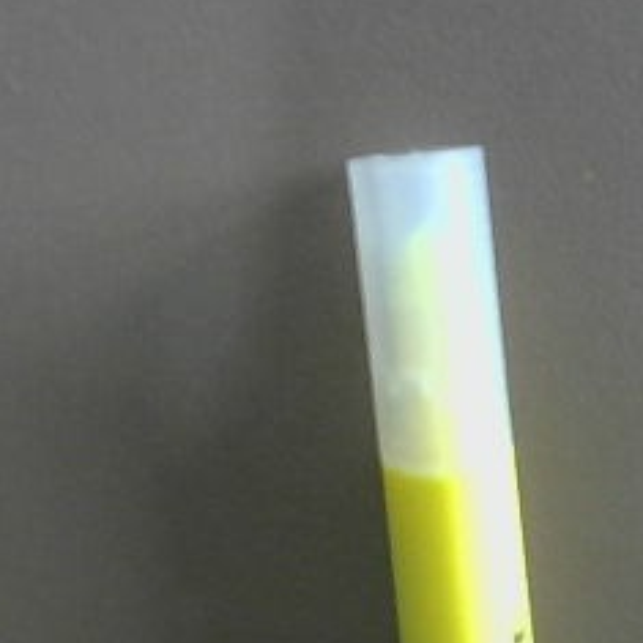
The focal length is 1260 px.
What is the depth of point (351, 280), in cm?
15.3
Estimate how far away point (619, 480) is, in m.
0.156
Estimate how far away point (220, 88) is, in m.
0.151
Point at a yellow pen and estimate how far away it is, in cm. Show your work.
Pixel: (420, 206)
Edges: (391, 516), (519, 502)
Size in pixels = sqrt((519 - 391)^2 + (516 - 502)^2) = 129 px
True size: about 1.5 cm
Depth = focal length * true size / size in pixels = 1260 * 1.5 / 129 = 14.7 cm
